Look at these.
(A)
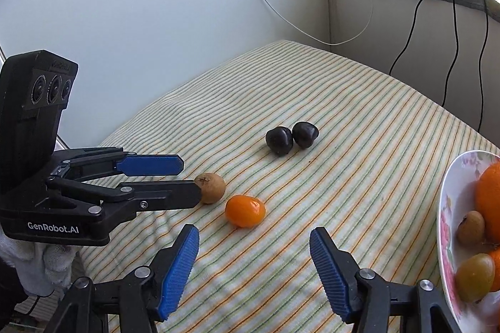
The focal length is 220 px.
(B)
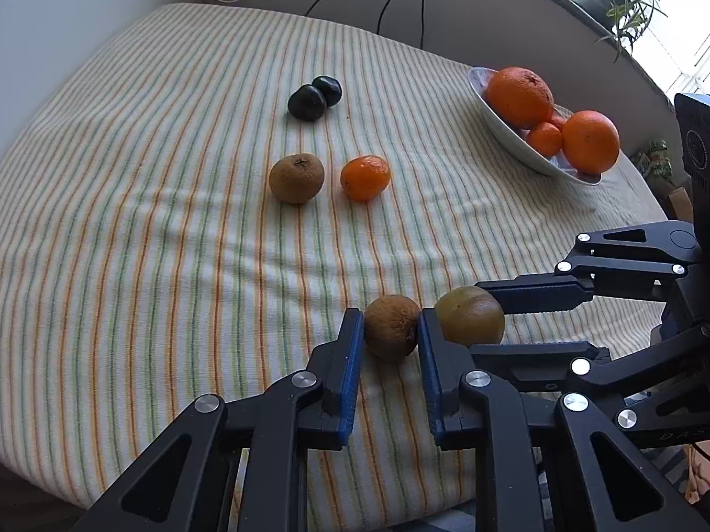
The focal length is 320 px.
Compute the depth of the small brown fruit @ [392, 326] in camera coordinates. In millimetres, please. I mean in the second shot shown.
118mm.

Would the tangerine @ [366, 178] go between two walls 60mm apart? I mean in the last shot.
Yes.

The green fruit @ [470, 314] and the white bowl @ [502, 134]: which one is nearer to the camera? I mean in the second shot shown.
The nearer one is the green fruit.

